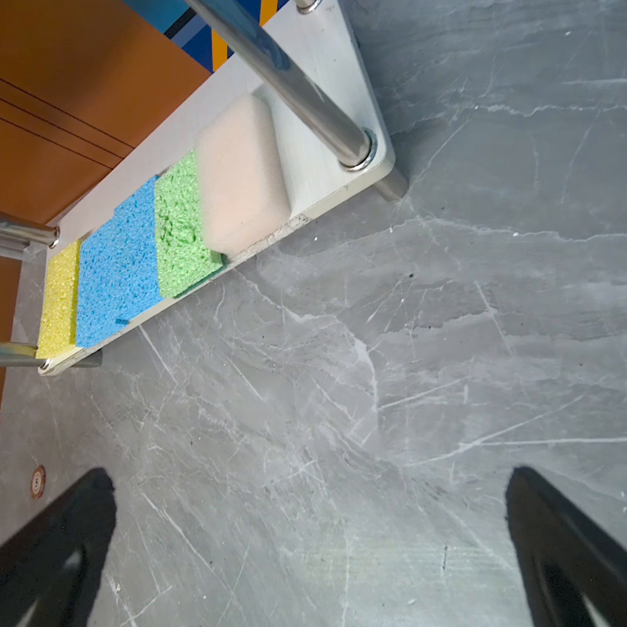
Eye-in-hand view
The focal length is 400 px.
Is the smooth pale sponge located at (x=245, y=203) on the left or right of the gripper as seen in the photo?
Should be left.

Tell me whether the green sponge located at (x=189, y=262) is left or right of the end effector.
Left, I think.

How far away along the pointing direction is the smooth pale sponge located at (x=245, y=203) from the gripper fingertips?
I'd say 22.5 cm.

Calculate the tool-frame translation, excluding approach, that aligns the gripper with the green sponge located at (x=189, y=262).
Aligning the claw with the green sponge located at (x=189, y=262) in the gripper's frame takes 9.6 cm to the left and 6.4 cm down.

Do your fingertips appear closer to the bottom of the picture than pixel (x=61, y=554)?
No.

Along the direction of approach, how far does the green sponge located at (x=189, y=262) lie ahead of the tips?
The green sponge located at (x=189, y=262) is 23.6 cm ahead.

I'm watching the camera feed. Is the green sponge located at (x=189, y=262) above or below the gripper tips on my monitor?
The green sponge located at (x=189, y=262) appears above the gripper tips in the photo.

